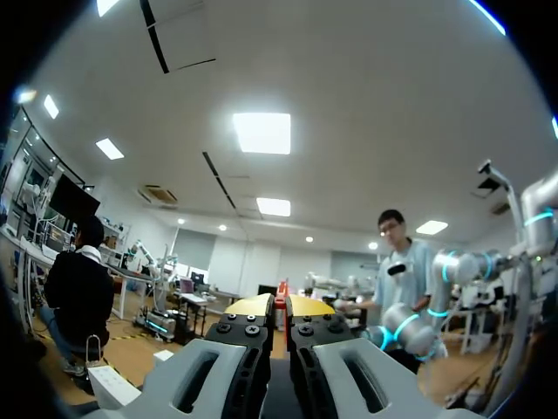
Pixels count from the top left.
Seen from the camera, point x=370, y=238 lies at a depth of 423 cm.
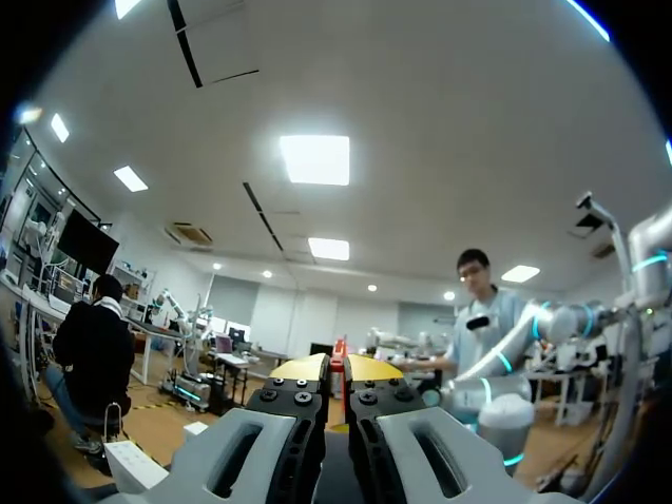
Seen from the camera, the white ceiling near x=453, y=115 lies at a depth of 124 cm.
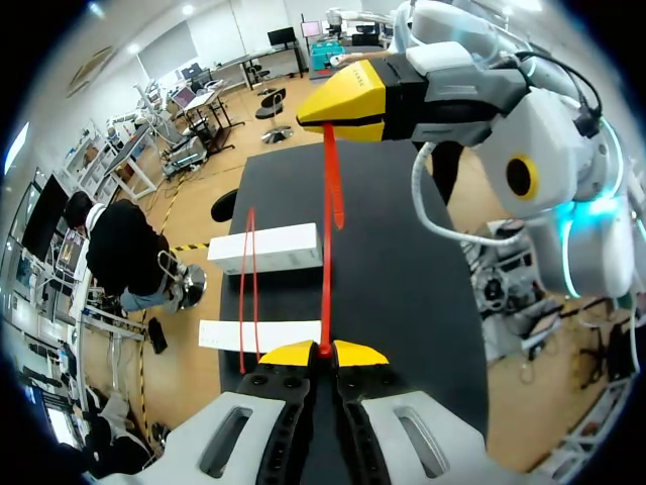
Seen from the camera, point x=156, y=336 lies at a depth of 125 cm.
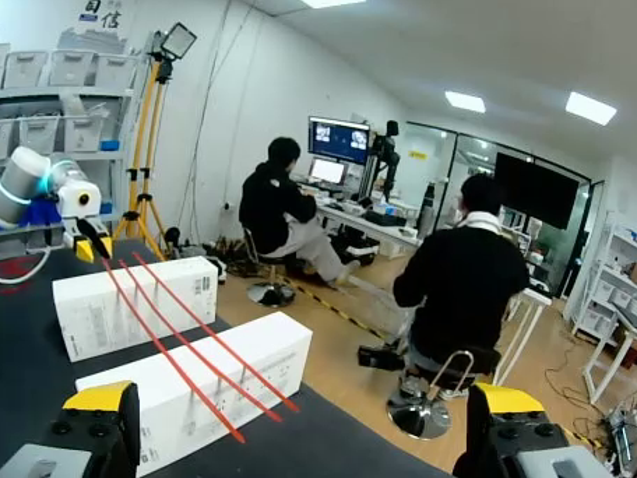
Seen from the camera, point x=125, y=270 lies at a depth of 39 cm.
